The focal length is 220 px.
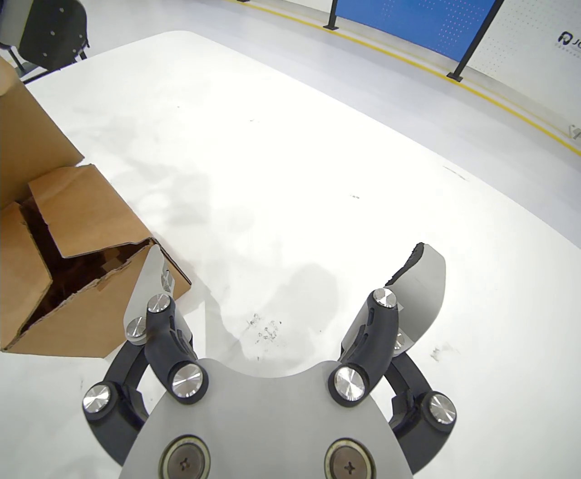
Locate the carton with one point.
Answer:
(68, 254)

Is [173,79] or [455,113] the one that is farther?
[455,113]

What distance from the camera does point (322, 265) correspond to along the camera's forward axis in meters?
0.198

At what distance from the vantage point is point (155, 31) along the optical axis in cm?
186.6

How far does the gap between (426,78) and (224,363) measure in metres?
2.458

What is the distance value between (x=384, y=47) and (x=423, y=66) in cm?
42.3

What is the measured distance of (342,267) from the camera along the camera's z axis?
19.8cm

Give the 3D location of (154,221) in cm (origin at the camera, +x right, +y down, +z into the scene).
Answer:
(-11.9, -1.8, 21.7)

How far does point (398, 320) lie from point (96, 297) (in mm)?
141

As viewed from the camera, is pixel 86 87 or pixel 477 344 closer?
pixel 477 344

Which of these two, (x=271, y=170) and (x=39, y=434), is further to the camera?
(x=271, y=170)

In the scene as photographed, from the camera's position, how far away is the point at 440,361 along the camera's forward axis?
6.39 inches

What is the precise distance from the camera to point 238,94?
1.065 ft

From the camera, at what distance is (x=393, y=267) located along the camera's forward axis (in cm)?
19.9

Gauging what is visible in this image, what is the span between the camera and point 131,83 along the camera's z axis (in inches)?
13.27

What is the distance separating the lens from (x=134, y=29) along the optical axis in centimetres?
189.8

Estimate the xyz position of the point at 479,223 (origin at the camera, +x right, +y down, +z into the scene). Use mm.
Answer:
(229, -18, 224)

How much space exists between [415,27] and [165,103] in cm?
254.6
